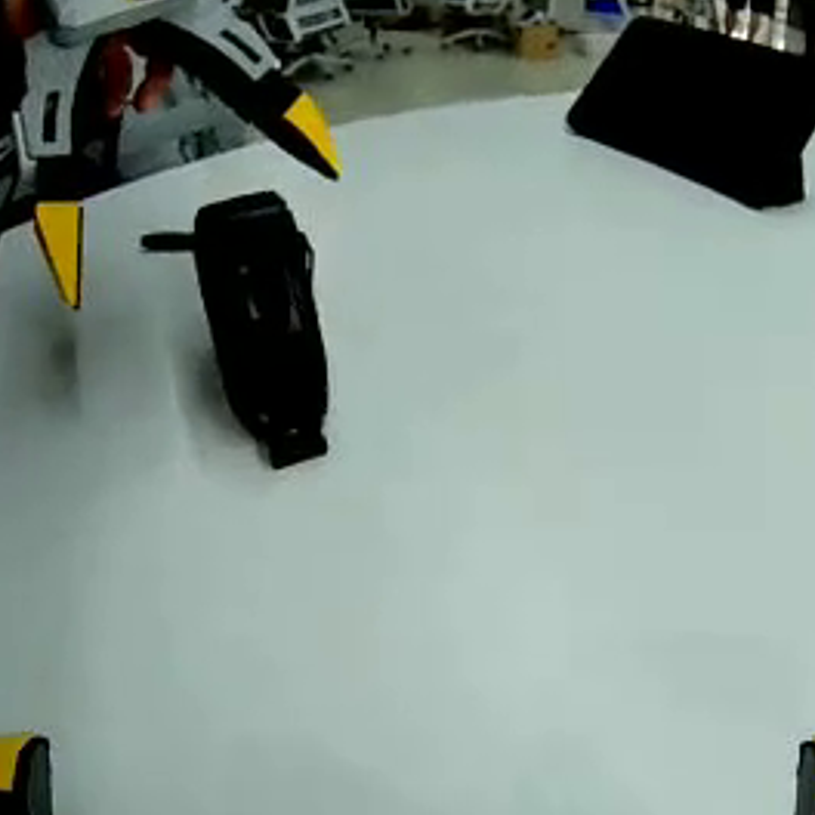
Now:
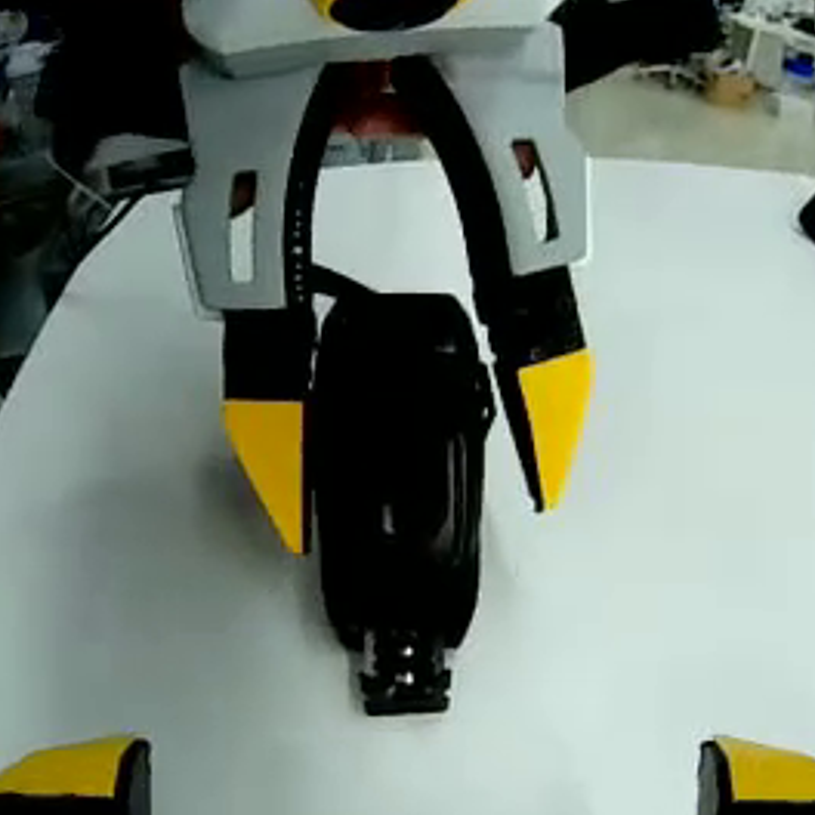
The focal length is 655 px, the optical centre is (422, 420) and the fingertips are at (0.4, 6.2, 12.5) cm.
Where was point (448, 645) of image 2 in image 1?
[320, 414]
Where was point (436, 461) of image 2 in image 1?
[278, 275]
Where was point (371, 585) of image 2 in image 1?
[263, 379]
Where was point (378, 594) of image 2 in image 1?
[265, 379]
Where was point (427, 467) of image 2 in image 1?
[273, 278]
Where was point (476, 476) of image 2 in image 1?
[306, 294]
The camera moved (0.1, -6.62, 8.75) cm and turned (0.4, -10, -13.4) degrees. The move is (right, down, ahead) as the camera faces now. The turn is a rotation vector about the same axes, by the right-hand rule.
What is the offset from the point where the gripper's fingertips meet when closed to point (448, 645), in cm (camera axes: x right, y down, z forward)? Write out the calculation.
Match in image 1: (320, 414)
Lens distortion: small
With the camera's turn undone = (320, 414) rotated by (-0.4, 10, 13.4) degrees = (438, 409)
Shift in y = 409 - 645 = -236 px
Pixels from centre = 409 - 420 = -11 px
Depth = (focal length × move down - pixels from centre × move ahead) / shift = (655 × (-6.62) - (-11) × 8.75) / (-236) = (-4336.1 - (-96.25)) / (-236) = -4239.85 / (-236) = 18.0 cm
Right of the camera ≈ 0.7 cm
Down from the camera ≈ 6.4 cm
From the fingertips = (right, down, depth) - fingertips = (0.7, 6.4, 18.0) - (0.4, 6.2, 12.5) = (0.3, 0.2, 5.5) cm
Between the fingers? no
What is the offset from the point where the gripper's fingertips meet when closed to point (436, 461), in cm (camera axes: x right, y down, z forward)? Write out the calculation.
Match in image 1: (278, 275)
Lens distortion: small
With the camera's turn undone = (278, 275) rotated by (-0.4, 10, 13.4) degrees = (430, 267)
Shift in y = 267 - 461 = -194 px
Pixels from centre = 267 - 420 = -153 px
Depth = (focal length × move down - pixels from centre × move ahead) / shift = (655 × (-6.62) - (-153) × 8.75) / (-194) = (-4336.1 - (-1338.75)) / (-194) = -2997.35 / (-194) = 15.5 cm
Right of the camera = (x - centre x) × depth / focal length = (436 - 422) × 15.5 / 655 = 0.3 cm
Down from the camera = (y - centre y) × depth / focal length = (461 - 420) × 15.5 / 655 = 1.0 cm
From the fingertips = (right, down, depth) - fingertips = (0.3, 1.0, 15.5) - (0.4, 6.2, 12.5) = (-0.1, -5.2, 3.0) cm
Between the fingers? no
